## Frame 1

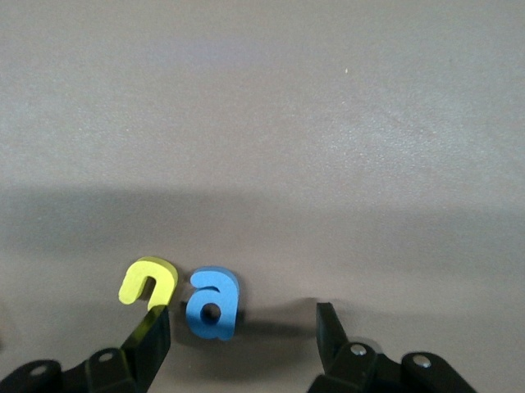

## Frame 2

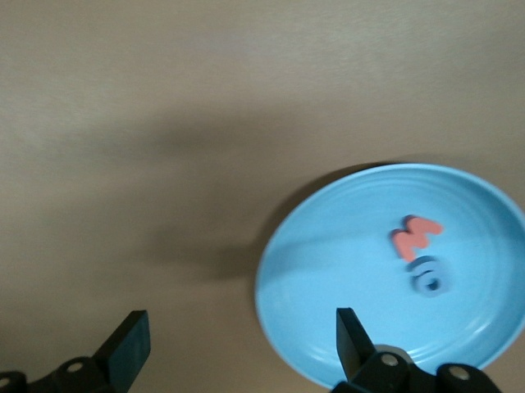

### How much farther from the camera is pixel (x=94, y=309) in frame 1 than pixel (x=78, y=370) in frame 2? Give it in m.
0.057m.

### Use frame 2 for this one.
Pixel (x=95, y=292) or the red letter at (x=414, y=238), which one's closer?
The red letter at (x=414, y=238).

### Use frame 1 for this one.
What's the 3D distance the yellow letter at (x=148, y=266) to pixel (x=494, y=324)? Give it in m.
Roughly 0.173m.

